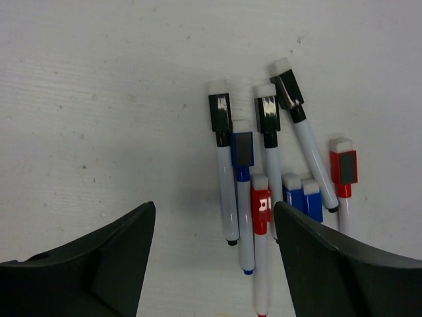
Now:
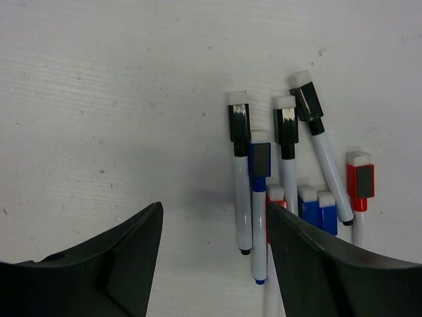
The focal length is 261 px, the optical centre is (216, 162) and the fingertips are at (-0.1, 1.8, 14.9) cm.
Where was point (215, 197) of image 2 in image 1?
[199, 188]
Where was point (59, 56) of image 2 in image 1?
[34, 50]
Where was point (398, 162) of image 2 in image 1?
[380, 147]
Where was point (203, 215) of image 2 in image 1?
[188, 208]
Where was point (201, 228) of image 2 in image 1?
[187, 220]
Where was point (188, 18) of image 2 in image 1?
[165, 8]
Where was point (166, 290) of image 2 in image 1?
[155, 285]
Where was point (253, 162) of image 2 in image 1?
[236, 151]
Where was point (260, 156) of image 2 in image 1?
[243, 145]
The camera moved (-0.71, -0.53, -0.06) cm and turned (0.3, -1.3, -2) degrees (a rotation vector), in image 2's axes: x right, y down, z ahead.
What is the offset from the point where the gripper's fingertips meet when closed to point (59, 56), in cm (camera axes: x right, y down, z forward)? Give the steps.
In image 1: (34, 50)
Lens distortion: small
Corrected for the turn = (34, 50) rotated by (-0.3, 1.3, 2) degrees = (47, 47)
Parallax in x = 47 - 59 = -12 px
Pixels from centre = 47 - 216 = -169 px
Depth = (focal length * move right - pixels from centre * move ahead) / parallax = (261 * (-0.71) - (-169) * (-0.06)) / (-12) = (-185.31 - 10.14) / (-12) = -195.45 / (-12) = 16.3 cm
Right of the camera ≈ -10.0 cm
Down from the camera ≈ -6.7 cm
Offset = (right, down, depth) - fingertips = (-10.0, -6.7, 16.3) - (-0.1, 1.8, 14.9) = (-9.9, -8.5, 1.4) cm
If I closed now, would that point be between the fingertips? no
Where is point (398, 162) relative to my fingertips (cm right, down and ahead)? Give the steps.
In image 1: (380, 147)
Lens distortion: small
Corrected for the turn = (380, 147) rotated by (-0.3, 1.3, 2) degrees = (389, 154)
Parallax in x = 389 - 398 = -9 px, too small to triangulate
Estimated depth ≈ 18.4 cm
Right of the camera ≈ 13.1 cm
Down from the camera ≈ 0.0 cm
Offset = (right, down, depth) - fingertips = (13.1, 0.0, 18.4) - (-0.1, 1.8, 14.9) = (13.2, -1.8, 3.5) cm
If I closed now, would that point be between the fingertips? no
